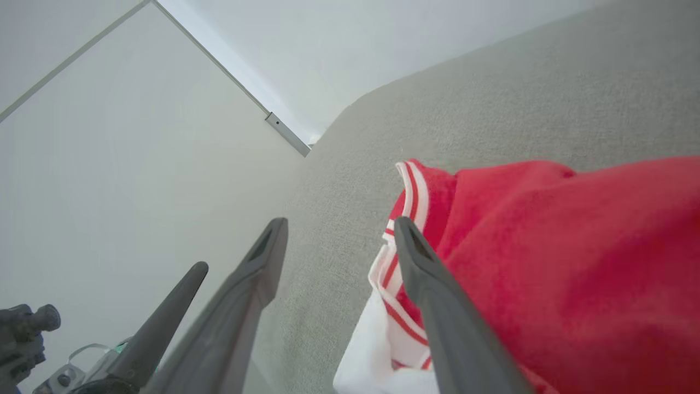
- Is the point at (285, 342) less than 200 mm out from the lens? Answer yes or no.
- no
- Is the point at (502, 133) less than 82 mm out from the lens? Answer yes or no.
- no
- Is the point at (84, 301) less than 1200 mm out from the lens? Answer yes or no.
- yes
- Is the point at (383, 14) less than 700 mm out from the lens? Answer yes or no.
- yes
- Is the point at (349, 131) less than 840 mm out from the lens? Answer yes or no.
- yes
- Is the point at (316, 347) less than 100 mm out from the lens? Answer yes or no.
- no
